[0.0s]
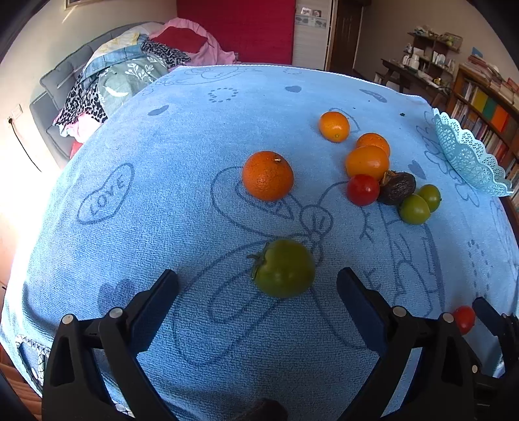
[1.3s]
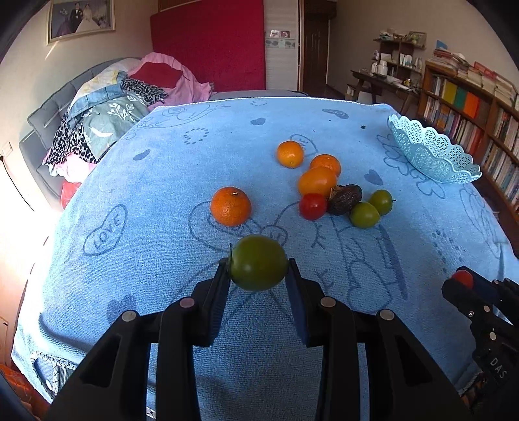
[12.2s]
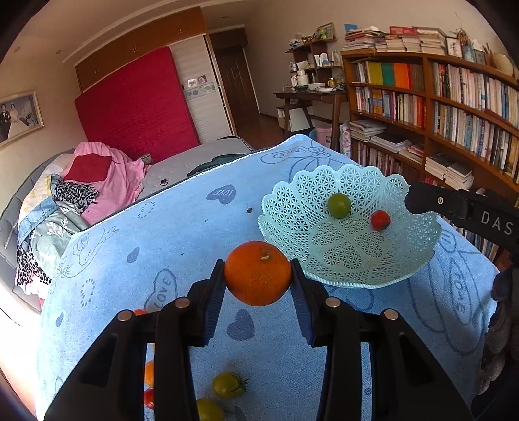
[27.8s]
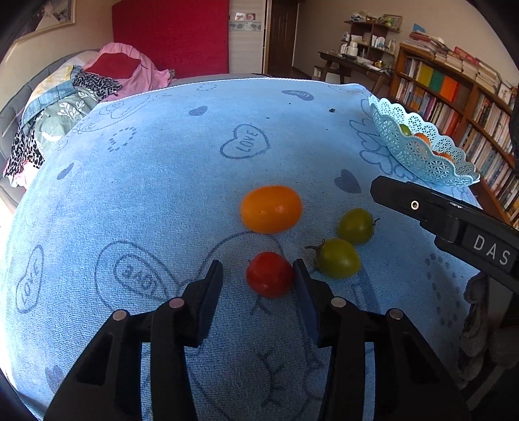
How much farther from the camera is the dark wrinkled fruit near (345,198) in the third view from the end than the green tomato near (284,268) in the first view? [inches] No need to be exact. 3 inches
